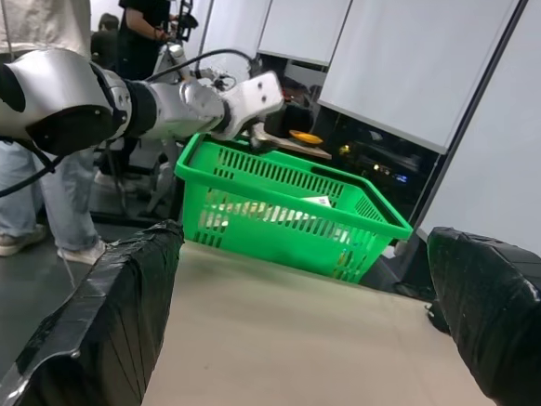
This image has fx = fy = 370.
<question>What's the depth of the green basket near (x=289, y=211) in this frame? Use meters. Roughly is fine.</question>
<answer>0.60 m.</answer>
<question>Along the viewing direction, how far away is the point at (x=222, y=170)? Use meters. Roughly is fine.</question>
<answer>0.83 m.</answer>
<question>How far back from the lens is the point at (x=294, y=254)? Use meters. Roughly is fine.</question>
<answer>0.63 m.</answer>
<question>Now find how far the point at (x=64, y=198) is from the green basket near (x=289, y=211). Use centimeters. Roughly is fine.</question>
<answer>103 cm.</answer>
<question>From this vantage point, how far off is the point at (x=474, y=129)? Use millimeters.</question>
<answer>1060 mm.</answer>
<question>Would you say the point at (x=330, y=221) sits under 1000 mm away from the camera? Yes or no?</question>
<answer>Yes.</answer>
